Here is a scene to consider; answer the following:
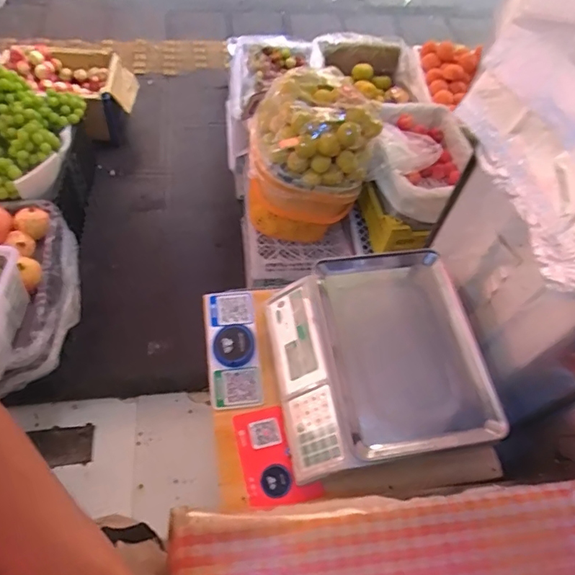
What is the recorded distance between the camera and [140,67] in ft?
7.23

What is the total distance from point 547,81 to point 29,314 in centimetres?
118.8

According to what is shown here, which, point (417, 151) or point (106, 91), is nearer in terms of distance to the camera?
point (417, 151)

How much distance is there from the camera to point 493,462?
0.82 metres

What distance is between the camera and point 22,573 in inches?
12.14

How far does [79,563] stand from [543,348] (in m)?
0.66

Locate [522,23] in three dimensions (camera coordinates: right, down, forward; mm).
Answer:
(247, -278, 514)

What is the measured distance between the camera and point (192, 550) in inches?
22.31

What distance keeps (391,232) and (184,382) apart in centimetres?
78.8

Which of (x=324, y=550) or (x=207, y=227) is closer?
(x=324, y=550)

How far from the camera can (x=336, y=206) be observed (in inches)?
50.01

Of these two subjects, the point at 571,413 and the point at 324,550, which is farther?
the point at 571,413

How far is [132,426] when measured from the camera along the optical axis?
4.810ft

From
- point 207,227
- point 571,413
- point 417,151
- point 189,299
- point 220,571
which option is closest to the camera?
point 220,571

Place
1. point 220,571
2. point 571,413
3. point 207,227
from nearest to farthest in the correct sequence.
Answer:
1. point 220,571
2. point 571,413
3. point 207,227

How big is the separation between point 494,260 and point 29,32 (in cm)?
221.1

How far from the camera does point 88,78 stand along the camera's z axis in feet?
6.27

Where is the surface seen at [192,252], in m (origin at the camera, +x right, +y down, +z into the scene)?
(-0.343, -0.127, 1.775)

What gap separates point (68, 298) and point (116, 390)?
321 millimetres

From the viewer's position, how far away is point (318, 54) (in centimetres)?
169.0

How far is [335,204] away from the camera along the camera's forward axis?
4.156 ft

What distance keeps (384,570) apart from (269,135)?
946mm

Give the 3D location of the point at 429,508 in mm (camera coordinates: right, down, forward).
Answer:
(179, 277, 613)
